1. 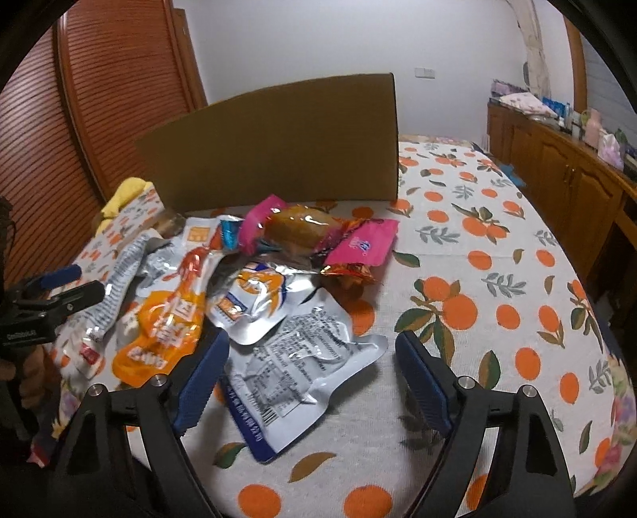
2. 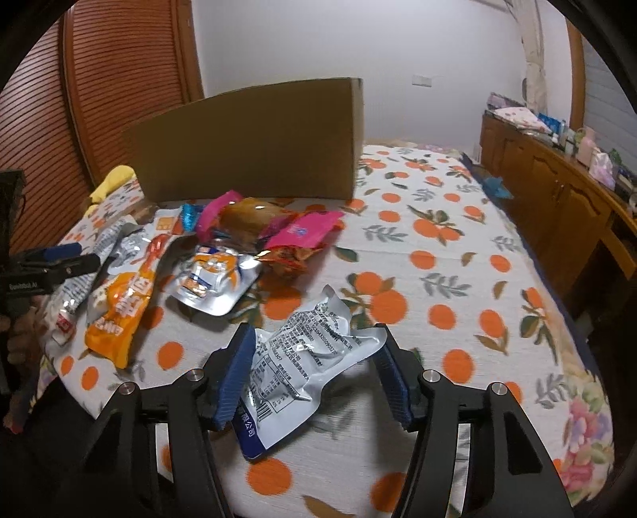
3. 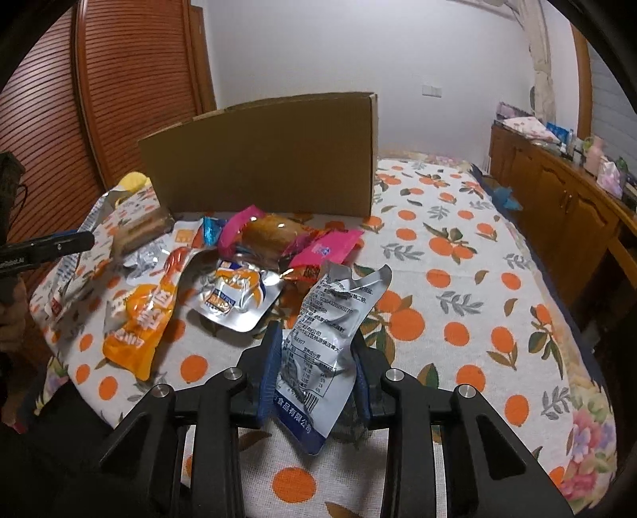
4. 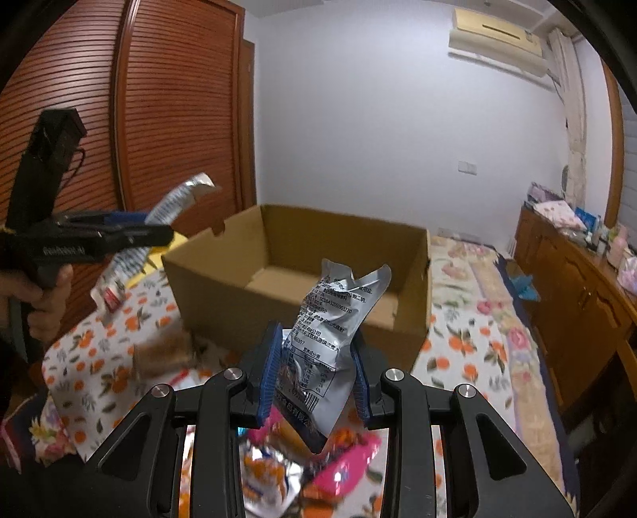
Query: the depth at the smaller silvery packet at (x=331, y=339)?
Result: 0.108 meters
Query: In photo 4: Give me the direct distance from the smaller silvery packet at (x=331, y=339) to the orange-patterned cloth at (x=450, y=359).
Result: 0.265 meters
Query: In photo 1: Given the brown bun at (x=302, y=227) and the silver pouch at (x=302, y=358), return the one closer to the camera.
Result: The silver pouch
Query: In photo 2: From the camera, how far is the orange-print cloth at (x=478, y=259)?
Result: 0.167 meters
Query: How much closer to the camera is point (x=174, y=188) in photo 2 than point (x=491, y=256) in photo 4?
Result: 0.846 meters
